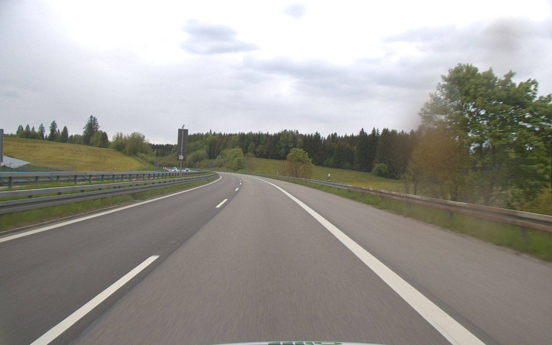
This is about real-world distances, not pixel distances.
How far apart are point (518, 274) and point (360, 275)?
2434 mm

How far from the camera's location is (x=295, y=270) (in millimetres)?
7173

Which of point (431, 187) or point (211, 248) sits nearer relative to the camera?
point (211, 248)

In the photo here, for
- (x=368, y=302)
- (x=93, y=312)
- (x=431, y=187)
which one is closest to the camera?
(x=93, y=312)

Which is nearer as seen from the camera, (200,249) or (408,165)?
(200,249)

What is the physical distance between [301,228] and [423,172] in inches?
930

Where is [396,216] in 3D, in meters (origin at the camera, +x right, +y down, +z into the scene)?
(4.04, 1.55, 16.09)

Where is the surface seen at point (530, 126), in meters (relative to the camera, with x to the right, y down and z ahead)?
(13.66, -2.23, 25.41)

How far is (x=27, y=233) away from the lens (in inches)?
454

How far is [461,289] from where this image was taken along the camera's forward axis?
6.01m

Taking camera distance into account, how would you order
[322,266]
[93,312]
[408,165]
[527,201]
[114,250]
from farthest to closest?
[408,165] > [527,201] > [114,250] > [322,266] > [93,312]

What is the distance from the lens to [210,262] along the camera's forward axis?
7923 millimetres

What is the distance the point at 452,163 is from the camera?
27.6 metres

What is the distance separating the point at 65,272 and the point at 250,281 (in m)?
2.92

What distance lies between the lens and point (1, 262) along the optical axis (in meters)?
7.90

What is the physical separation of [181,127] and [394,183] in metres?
24.8

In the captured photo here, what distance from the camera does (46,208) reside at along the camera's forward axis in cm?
1412

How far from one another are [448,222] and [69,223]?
11.1 meters

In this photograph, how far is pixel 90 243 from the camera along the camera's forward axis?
394 inches

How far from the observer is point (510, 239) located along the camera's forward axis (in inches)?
397

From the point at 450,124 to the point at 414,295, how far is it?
19668 millimetres

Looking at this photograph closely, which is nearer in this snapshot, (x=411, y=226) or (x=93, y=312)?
(x=93, y=312)

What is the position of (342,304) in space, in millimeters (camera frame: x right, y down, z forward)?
(718, 1486, 5367)
